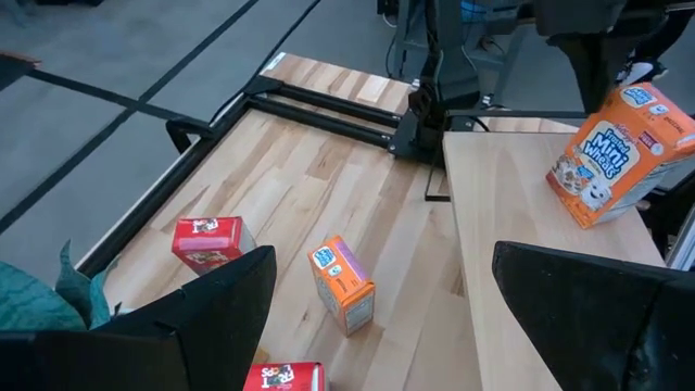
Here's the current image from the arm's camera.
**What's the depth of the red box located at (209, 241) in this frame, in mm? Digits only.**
388

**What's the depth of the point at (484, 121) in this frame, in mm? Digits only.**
671

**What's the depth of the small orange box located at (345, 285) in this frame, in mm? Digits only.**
357

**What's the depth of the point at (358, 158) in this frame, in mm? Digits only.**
615

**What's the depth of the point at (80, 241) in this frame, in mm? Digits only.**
1469

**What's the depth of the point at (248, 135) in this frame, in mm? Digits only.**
651

